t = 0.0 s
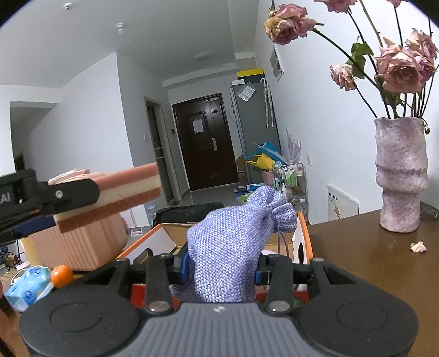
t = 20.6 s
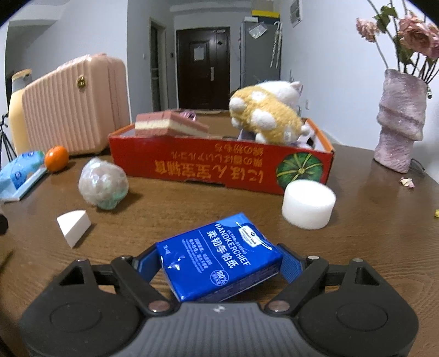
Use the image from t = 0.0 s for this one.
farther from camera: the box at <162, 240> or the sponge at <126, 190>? That would be the box.
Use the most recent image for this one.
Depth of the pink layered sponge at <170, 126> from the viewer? Roughly 24.2 cm.
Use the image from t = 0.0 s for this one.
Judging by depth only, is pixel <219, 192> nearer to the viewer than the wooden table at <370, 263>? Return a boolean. false
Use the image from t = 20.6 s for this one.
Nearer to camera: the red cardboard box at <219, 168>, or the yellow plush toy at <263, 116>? The yellow plush toy, I think.
